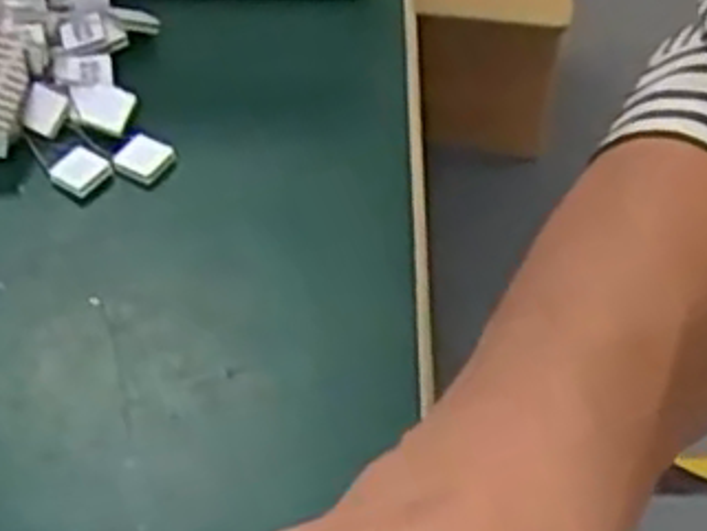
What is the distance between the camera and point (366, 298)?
0.417 meters

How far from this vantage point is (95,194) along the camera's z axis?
0.425 m

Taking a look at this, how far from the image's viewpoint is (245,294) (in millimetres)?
411

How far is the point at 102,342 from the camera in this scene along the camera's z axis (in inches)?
15.39

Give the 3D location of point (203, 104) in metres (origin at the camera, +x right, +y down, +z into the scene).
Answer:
(-0.053, -0.057, 0.460)

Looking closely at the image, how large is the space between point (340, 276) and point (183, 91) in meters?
0.096

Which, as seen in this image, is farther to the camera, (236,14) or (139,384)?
(236,14)

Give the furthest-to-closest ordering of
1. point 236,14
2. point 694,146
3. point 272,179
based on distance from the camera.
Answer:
point 236,14 → point 272,179 → point 694,146

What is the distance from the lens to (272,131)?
0.459m

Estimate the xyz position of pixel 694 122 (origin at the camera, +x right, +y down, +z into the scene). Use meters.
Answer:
(0.090, -0.038, 0.338)

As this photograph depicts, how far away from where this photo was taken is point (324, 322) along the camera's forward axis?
0.409 m

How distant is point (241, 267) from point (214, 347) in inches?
1.22

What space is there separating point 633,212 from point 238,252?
152 millimetres

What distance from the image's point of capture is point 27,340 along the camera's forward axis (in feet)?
1.279

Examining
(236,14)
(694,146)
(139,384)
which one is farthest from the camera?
(236,14)

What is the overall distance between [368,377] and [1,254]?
0.403ft

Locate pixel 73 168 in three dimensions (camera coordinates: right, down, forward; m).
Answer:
(-0.092, -0.032, 0.427)

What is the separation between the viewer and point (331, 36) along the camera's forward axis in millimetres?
491

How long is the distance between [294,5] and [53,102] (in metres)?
0.105

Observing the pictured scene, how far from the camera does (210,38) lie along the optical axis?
482mm

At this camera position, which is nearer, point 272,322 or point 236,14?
point 272,322

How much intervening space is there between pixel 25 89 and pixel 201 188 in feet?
0.220

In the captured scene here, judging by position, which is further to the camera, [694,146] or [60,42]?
[60,42]
